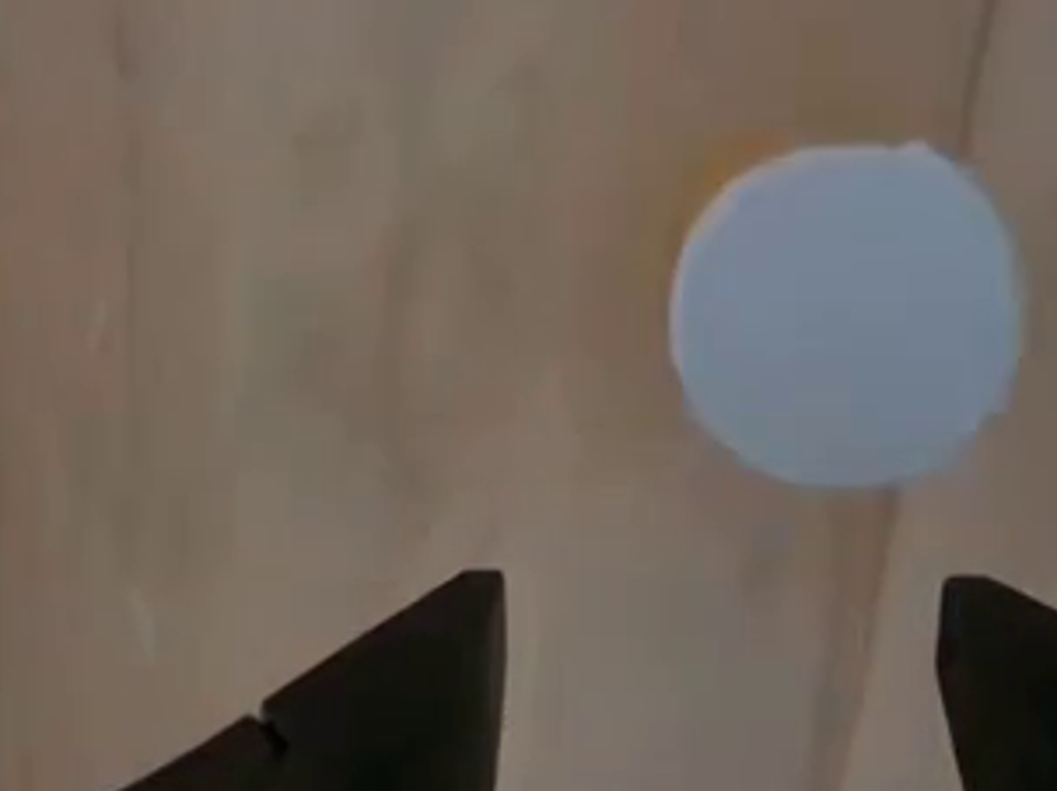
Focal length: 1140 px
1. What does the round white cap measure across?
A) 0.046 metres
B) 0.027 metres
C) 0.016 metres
B)
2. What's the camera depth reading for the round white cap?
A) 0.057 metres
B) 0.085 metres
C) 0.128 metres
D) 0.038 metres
B)
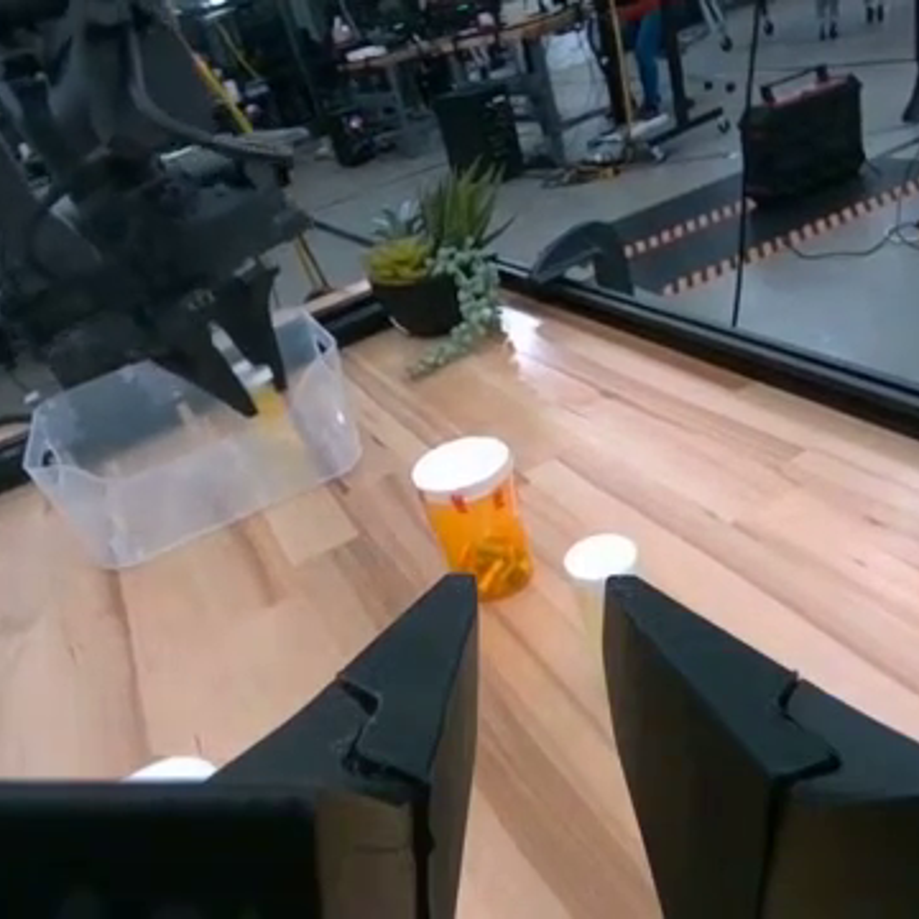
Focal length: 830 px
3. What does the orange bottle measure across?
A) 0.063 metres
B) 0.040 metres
B)
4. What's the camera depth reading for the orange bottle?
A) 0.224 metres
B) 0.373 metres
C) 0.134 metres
B)
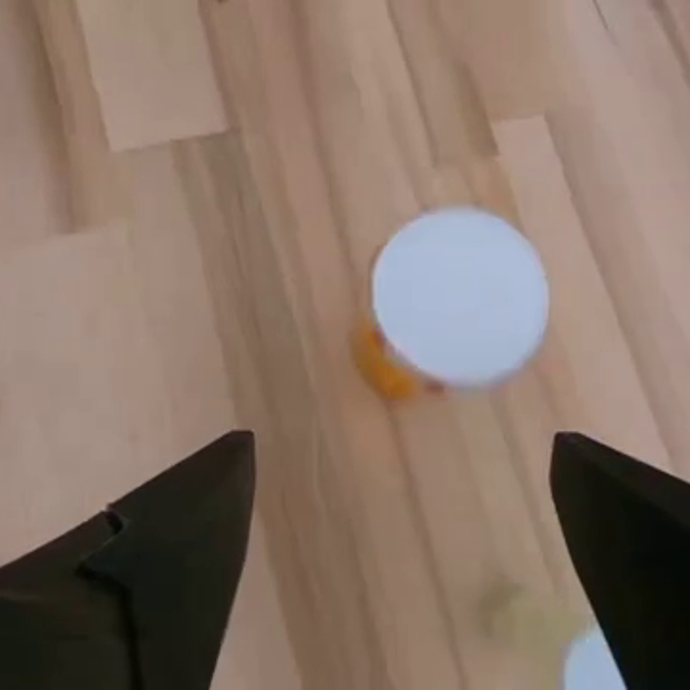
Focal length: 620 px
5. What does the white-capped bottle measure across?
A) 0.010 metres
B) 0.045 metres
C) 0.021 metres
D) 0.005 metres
B)
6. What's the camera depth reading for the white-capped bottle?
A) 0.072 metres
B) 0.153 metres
B)
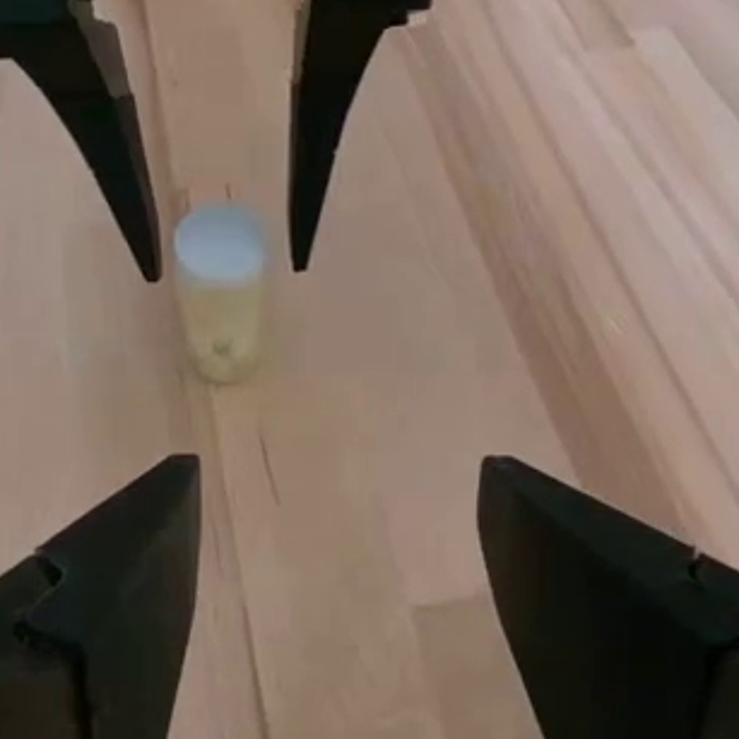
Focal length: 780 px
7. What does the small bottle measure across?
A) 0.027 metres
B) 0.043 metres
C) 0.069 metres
A)
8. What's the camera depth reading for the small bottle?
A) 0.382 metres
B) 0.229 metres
B)
